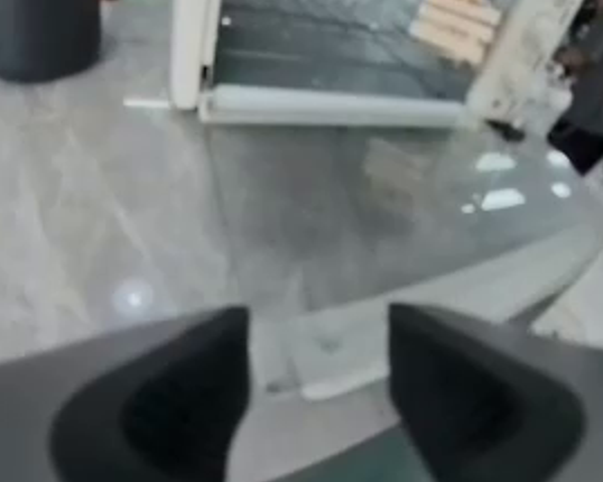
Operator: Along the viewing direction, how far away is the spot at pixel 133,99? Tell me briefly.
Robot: 27.2 cm, roughly.
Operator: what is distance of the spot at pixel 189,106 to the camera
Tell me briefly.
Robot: Close to 24.9 cm.
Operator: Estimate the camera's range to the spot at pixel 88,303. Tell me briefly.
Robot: 17.0 cm from the camera.
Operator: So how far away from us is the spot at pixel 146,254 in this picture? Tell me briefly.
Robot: It's roughly 19.6 cm from the lens.
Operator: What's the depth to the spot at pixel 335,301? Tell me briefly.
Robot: Depth: 21.0 cm.
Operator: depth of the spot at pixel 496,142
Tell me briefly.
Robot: It's about 39.4 cm away.
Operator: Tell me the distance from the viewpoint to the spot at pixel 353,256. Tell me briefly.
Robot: Close to 23.3 cm.
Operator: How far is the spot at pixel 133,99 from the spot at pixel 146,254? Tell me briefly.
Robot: I'd say 16.6 cm.
